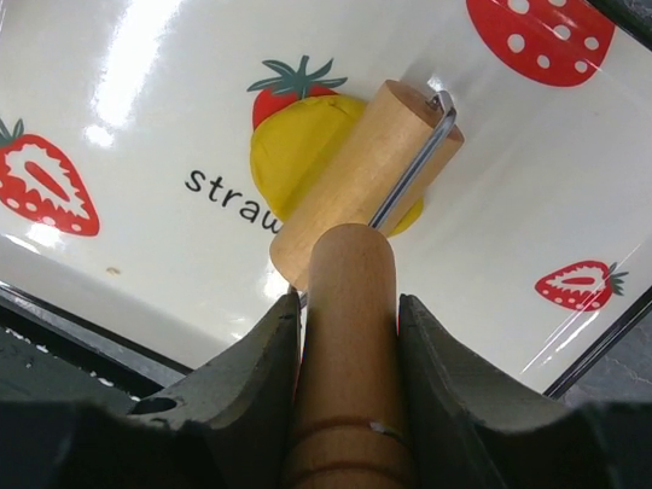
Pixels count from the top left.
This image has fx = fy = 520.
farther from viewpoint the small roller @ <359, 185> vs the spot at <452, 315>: The spot at <452, 315>
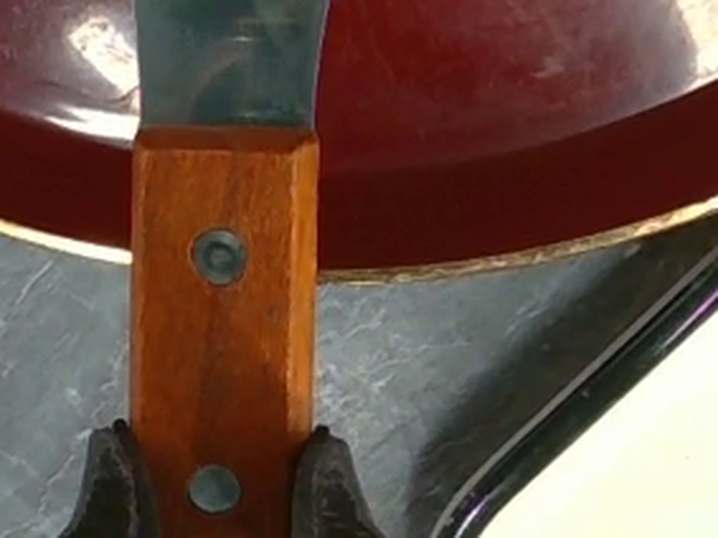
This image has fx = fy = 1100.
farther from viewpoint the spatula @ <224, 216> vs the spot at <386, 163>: The spot at <386, 163>
